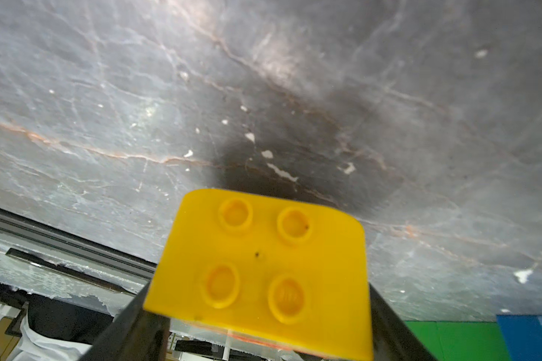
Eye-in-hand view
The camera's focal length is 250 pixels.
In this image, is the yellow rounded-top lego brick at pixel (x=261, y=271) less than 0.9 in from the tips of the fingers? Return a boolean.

false

